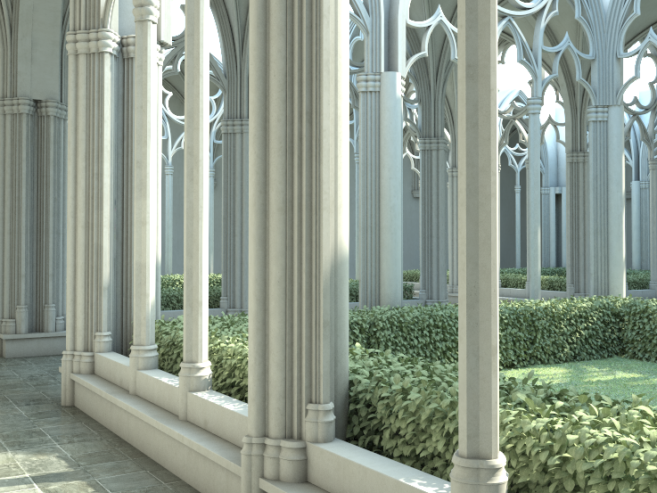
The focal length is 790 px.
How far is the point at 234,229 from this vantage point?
1458cm

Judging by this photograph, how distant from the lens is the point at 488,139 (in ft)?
11.2

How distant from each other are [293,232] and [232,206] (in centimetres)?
1004

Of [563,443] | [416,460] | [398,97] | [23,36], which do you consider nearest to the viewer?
[563,443]

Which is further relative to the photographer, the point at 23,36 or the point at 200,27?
the point at 23,36

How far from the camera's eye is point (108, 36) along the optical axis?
8.55 metres

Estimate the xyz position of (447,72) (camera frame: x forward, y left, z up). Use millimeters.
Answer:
(17081, -2602, 3787)

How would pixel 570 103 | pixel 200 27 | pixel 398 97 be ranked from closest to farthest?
pixel 200 27, pixel 398 97, pixel 570 103

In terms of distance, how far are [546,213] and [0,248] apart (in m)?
22.7

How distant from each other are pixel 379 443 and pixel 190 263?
2.29 meters

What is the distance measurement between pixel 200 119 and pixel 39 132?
24.7 feet

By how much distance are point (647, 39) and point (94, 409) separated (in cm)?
992

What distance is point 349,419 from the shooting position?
16.5ft

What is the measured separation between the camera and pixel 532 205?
12316 millimetres

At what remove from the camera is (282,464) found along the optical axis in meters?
4.62

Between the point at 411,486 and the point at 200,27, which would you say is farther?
the point at 200,27

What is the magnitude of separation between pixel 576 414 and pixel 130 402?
14.2 feet

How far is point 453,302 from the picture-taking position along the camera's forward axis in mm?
23093

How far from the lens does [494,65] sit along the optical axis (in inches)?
134

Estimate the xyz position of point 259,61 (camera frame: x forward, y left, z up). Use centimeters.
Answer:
(472, 41, 111)

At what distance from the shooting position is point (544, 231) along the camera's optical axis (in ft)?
101

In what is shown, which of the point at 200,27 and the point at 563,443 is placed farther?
the point at 200,27

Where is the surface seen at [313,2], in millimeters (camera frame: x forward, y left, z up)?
(4643, 89, 1443)
